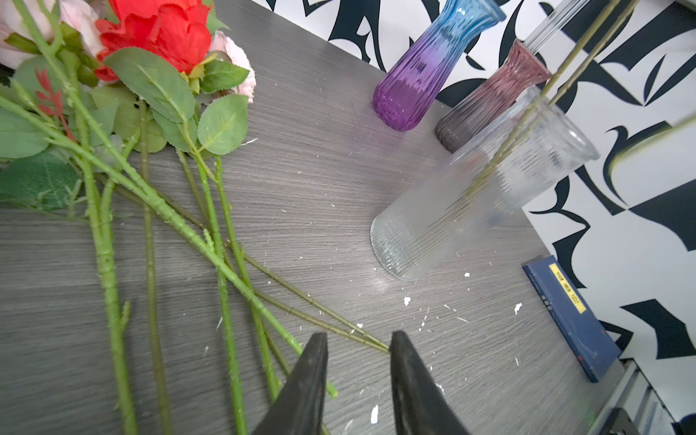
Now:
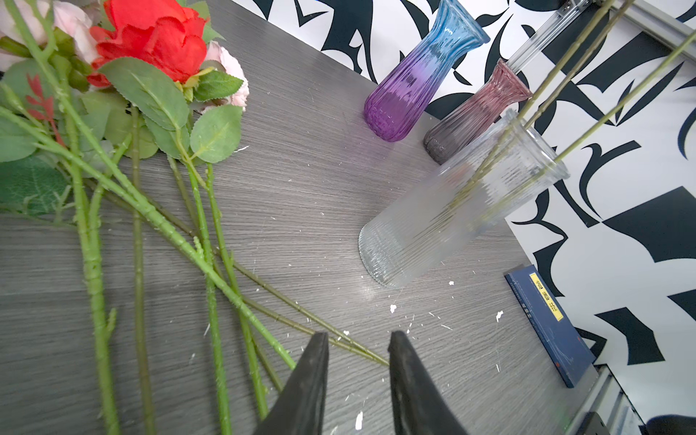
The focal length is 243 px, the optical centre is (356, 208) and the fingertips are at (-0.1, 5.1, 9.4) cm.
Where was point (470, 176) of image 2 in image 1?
[487, 161]
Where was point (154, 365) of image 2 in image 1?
[169, 358]
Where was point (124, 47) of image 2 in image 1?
[128, 37]
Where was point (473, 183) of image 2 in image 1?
[491, 169]
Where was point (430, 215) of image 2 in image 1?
[444, 203]
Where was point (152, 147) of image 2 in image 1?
[161, 141]
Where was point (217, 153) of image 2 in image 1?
[225, 144]
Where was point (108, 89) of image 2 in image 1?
[117, 84]
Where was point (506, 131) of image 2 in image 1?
[527, 110]
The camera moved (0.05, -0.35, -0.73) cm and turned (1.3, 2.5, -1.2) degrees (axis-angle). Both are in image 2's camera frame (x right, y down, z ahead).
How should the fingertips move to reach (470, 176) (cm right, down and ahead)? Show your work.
In image 1: (487, 161)
Lens distortion: small
Without the rotation = (487, 161) rotated by (-1.3, -2.5, 1.2) degrees = (474, 170)
Disparity in y = 170 - 176 = -6 px, too small to triangulate
Depth by eye ≈ 21.4 cm
Right of the camera ≈ 10.0 cm
Down from the camera ≈ -2.6 cm
From the fingertips = (right, down, depth) - fingertips = (10.0, -2.6, 21.4) - (-0.1, 5.1, 9.4) = (10.1, -7.7, 12.0) cm
Between the fingers? no
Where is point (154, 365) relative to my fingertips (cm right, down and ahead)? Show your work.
In image 1: (169, 358)
Lens distortion: small
Without the rotation = (169, 358) rotated by (-1.3, -2.5, 1.2) degrees = (145, 367)
Disparity in x = 145 - 154 = -9 px, too small to triangulate
Depth by eye ≈ 15.0 cm
Right of the camera ≈ -12.5 cm
Down from the camera ≈ 9.1 cm
From the fingertips = (right, down, depth) - fingertips = (-12.5, 9.1, 15.0) - (-0.1, 5.1, 9.4) = (-12.4, 4.0, 5.6) cm
Between the fingers? no
